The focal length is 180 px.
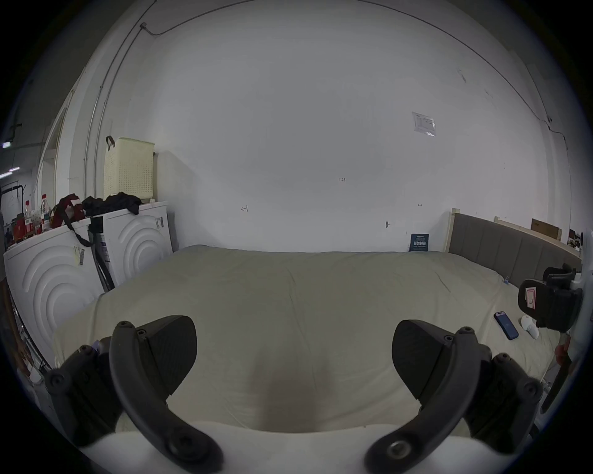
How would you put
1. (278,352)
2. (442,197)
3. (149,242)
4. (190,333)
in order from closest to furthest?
(190,333)
(278,352)
(149,242)
(442,197)

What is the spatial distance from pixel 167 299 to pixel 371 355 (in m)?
0.687

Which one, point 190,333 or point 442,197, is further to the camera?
point 442,197

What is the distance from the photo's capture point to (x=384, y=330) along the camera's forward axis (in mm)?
419

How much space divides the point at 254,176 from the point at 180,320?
44.29 inches

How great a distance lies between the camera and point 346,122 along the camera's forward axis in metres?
0.962

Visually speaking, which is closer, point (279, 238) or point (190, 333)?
point (190, 333)

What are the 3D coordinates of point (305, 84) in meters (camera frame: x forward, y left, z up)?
(0.899, -0.057, 1.057)

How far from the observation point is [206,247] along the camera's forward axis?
1.101 meters

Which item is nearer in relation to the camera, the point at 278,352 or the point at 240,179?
the point at 278,352

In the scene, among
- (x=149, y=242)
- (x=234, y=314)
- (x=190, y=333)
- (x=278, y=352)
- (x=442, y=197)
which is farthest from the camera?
(x=442, y=197)

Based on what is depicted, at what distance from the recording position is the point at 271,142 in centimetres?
102.2

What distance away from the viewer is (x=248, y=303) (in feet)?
1.816

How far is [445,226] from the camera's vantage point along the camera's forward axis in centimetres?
108.3

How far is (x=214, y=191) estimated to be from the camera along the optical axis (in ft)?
3.662

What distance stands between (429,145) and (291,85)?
1.088 metres

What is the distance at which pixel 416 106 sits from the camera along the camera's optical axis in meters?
0.870

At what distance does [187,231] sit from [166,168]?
555 millimetres

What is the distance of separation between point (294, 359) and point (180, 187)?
4.447 ft

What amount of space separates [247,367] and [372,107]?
4.849 feet

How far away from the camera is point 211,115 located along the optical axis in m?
0.976

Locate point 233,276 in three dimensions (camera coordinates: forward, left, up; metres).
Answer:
(0.741, 0.286, -0.173)

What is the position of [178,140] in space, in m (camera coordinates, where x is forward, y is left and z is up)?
(1.026, 0.926, 0.758)
